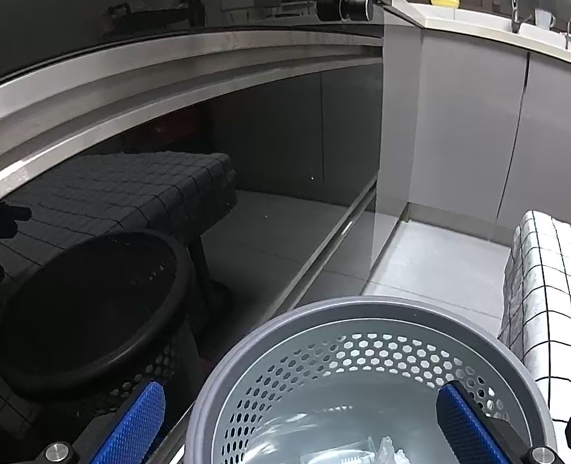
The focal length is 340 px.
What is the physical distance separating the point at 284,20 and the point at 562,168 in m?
1.07

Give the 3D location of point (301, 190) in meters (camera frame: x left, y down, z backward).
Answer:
(-0.019, -0.050, -0.410)

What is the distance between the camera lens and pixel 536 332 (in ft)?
0.89

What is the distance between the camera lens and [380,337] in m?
0.30

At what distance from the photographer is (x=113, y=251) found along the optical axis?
0.673ft

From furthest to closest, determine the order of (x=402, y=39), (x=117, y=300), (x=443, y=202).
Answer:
1. (x=443, y=202)
2. (x=402, y=39)
3. (x=117, y=300)

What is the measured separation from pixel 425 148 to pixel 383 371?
0.99 metres

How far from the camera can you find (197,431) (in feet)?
0.62

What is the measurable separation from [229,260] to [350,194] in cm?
32.1

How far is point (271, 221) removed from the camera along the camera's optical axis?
366 mm

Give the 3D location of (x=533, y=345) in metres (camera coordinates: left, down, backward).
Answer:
(-0.252, 0.105, -0.264)

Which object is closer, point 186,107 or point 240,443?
point 186,107

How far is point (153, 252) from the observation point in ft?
0.78

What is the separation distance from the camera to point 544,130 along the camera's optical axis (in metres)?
0.84

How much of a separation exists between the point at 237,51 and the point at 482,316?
916 millimetres

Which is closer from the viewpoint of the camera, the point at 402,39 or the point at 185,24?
the point at 185,24

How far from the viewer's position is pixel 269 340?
0.864 feet

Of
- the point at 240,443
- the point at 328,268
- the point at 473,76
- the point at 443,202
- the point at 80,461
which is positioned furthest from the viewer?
the point at 443,202

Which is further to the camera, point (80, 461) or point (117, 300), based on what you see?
point (117, 300)

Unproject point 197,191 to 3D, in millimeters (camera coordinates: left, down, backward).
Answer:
(68, -33, -258)

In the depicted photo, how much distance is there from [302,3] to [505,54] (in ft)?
2.89

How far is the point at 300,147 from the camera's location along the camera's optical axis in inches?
15.05

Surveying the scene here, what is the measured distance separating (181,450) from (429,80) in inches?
45.62
